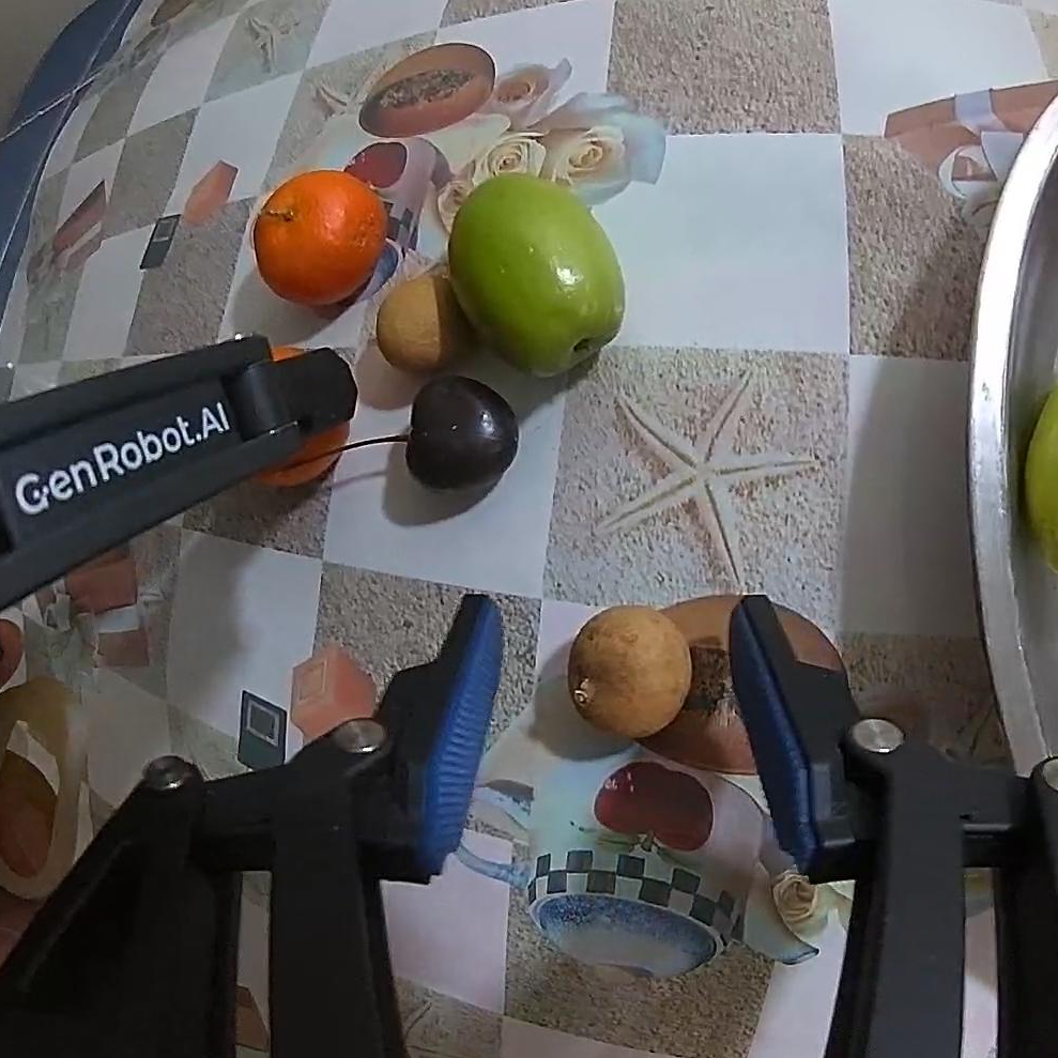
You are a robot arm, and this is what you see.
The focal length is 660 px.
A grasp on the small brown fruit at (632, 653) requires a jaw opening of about 0.024 m.
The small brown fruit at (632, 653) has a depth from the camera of 0.117 m.
